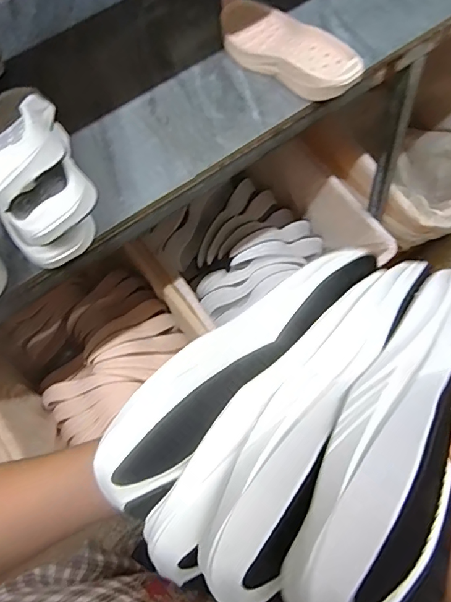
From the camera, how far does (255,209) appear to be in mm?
1270

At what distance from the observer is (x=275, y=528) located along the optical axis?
19.2 cm

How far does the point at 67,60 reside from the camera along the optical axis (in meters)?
0.779

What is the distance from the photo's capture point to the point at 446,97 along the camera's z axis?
50.82 inches

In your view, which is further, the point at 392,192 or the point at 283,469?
the point at 392,192

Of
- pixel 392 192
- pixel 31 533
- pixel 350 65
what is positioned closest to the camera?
pixel 31 533

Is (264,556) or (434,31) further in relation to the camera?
(434,31)

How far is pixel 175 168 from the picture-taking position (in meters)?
0.600

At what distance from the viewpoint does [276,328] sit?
30.5 cm

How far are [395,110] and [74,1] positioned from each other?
611mm

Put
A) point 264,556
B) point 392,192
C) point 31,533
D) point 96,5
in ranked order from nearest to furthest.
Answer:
point 264,556
point 31,533
point 96,5
point 392,192

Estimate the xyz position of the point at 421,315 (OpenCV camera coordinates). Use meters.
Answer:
(0.118, 0.009, 0.268)

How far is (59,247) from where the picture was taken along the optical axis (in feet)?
1.643

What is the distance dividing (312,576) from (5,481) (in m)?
0.269

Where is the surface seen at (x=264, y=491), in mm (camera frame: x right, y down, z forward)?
(18, 87, 202)

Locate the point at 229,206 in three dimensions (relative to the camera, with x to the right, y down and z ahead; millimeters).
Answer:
(11, -266, 1264)

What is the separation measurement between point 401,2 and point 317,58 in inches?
8.48

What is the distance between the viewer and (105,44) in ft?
2.628

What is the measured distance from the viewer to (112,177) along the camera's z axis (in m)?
0.600

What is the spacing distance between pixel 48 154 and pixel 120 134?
0.785ft

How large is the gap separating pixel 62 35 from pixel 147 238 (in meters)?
0.524

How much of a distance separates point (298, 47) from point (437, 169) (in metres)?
0.911

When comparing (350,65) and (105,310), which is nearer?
(350,65)
